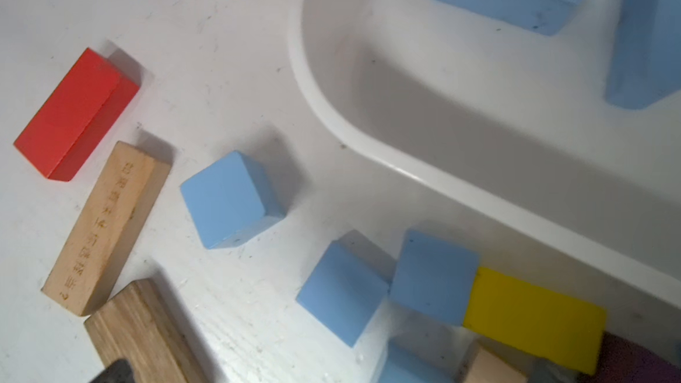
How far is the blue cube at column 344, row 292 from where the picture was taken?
6.5 inches.
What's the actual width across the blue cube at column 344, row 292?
1.2 inches.
